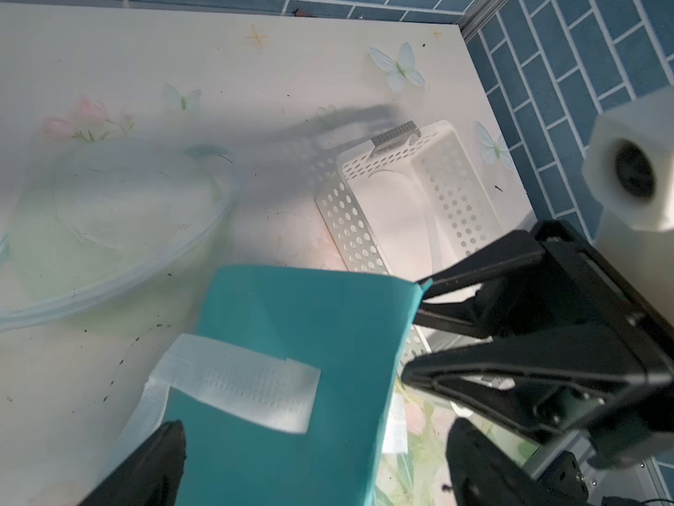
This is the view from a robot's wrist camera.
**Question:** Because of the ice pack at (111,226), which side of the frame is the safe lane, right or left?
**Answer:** Right.

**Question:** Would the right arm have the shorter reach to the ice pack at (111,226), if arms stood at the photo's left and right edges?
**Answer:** No.

